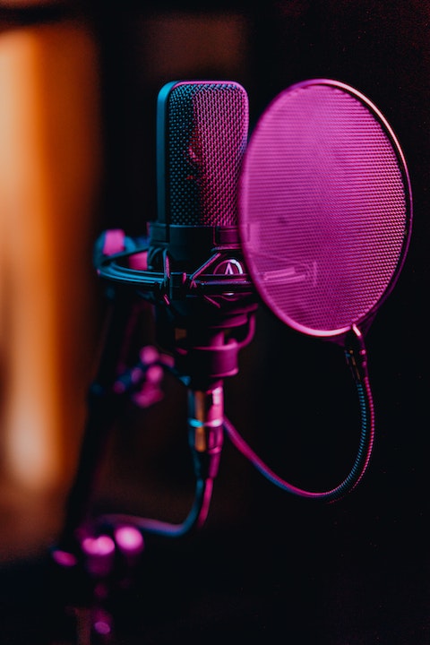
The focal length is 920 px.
> What's the distance from my viewpoint to the condenser microphone seen at (202, 223)?
Options: 574 mm | 327 mm
574 mm
> Are the camera and the pop filter frame ring seen at (330, 190) less than 270 mm apart?
Options: Yes | No
No
> Estimate the distance from the camera to the surface at (215, 135).
Options: 573 mm | 277 mm
573 mm
> The surface at (314, 328) is how far from the camera?
Options: 531 mm | 880 mm | 321 mm
531 mm
